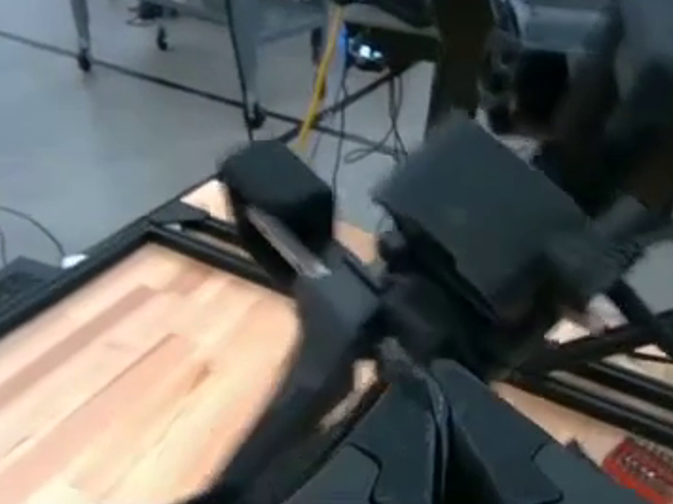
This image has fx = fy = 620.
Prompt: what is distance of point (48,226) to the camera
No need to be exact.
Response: Around 220 cm.

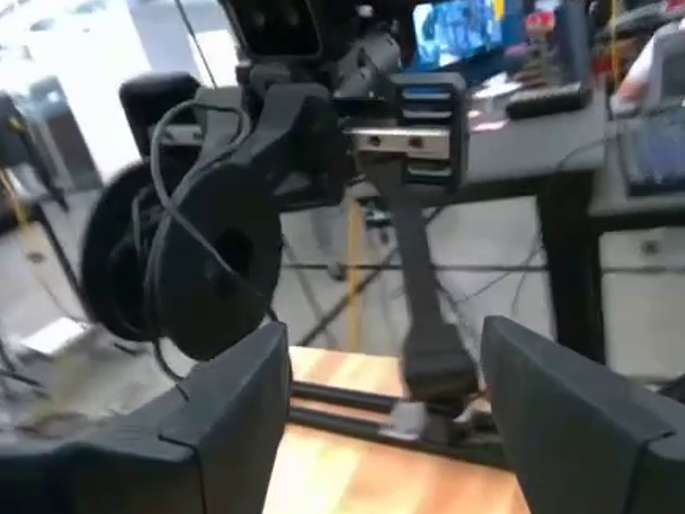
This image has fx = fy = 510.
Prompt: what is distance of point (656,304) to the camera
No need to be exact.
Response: Around 208 cm.

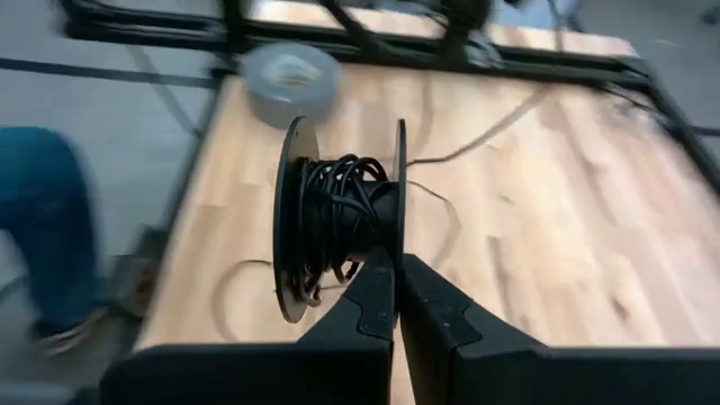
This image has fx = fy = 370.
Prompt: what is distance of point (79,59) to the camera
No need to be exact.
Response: Around 169 cm.

